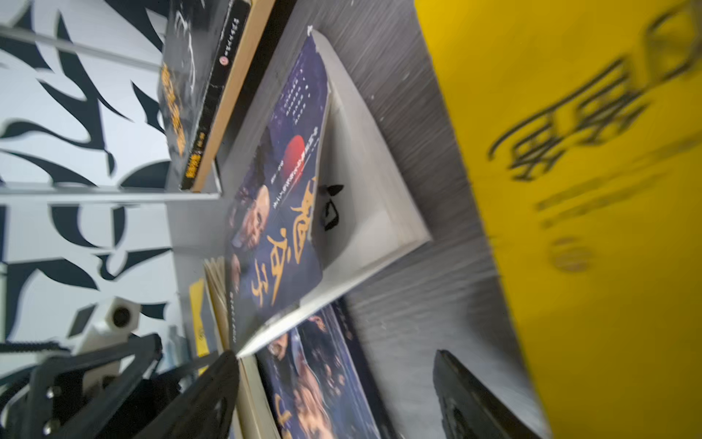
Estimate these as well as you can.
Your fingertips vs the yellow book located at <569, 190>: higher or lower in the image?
lower

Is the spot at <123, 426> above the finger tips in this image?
no

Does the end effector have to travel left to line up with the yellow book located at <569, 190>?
no

